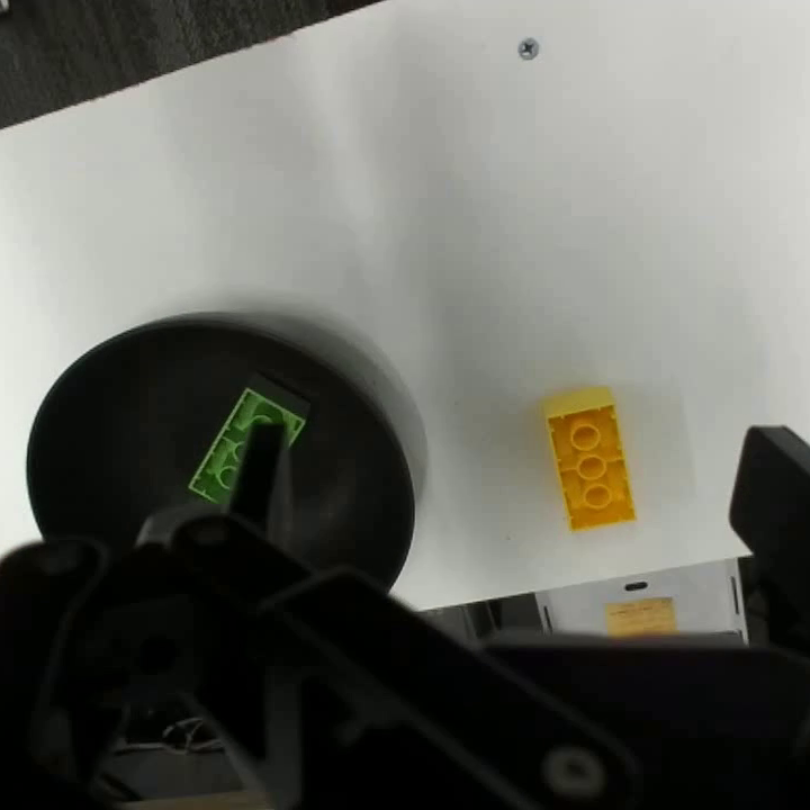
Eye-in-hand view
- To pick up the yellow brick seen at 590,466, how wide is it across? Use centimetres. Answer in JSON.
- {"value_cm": 3.3}
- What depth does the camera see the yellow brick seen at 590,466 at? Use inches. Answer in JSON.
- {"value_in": 15.5}
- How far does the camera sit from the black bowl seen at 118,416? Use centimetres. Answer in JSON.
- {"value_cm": 39.5}
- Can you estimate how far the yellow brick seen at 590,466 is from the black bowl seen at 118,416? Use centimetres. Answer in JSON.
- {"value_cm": 22.6}
